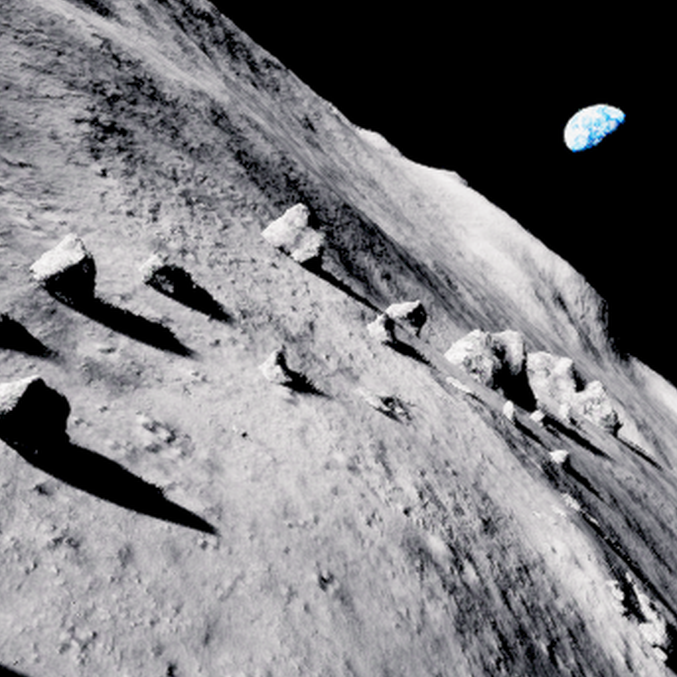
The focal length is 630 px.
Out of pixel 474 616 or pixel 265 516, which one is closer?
pixel 265 516

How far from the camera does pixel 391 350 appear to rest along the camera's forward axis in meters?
50.3

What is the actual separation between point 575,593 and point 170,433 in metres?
19.6

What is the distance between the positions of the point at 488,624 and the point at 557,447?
46.6 meters

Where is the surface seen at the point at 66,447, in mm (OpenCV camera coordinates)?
(-5884, 2283, 13630)

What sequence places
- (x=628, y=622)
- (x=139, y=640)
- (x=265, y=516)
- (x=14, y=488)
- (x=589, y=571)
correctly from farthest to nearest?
1. (x=589, y=571)
2. (x=628, y=622)
3. (x=265, y=516)
4. (x=14, y=488)
5. (x=139, y=640)

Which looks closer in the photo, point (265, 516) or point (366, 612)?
point (366, 612)

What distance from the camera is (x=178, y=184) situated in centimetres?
5374

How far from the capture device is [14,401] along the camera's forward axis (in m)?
11.5

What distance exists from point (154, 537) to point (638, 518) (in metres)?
61.8

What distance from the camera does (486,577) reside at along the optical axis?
2234 cm

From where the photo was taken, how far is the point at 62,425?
12.5 metres

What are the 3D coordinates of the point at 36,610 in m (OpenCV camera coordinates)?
(-4.33, 3.84, 9.28)

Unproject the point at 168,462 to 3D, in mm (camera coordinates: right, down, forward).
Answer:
(-4180, 2969, 15656)

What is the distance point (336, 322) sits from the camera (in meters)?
47.1

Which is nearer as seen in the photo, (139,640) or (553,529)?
(139,640)

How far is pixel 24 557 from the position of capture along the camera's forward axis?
9985 mm

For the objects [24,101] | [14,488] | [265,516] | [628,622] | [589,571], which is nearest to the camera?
[14,488]

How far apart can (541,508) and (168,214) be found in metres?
31.6

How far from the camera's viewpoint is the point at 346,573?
52.7 ft

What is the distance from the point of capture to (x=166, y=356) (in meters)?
23.5

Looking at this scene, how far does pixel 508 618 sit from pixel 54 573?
15.1 meters

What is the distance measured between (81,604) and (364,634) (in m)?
6.50
